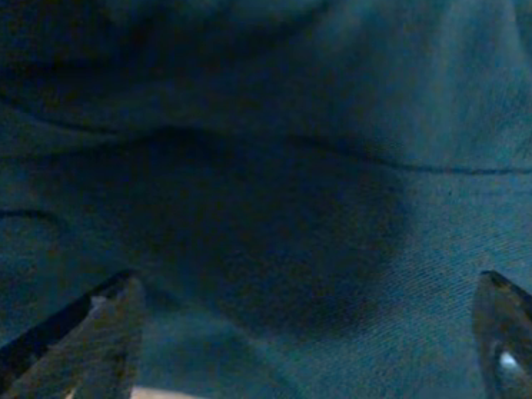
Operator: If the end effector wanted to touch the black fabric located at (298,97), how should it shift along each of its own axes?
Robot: 0.3 centimeters to the left, 2.7 centimeters up and 5.2 centimeters forward
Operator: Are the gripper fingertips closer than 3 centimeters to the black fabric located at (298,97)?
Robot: No
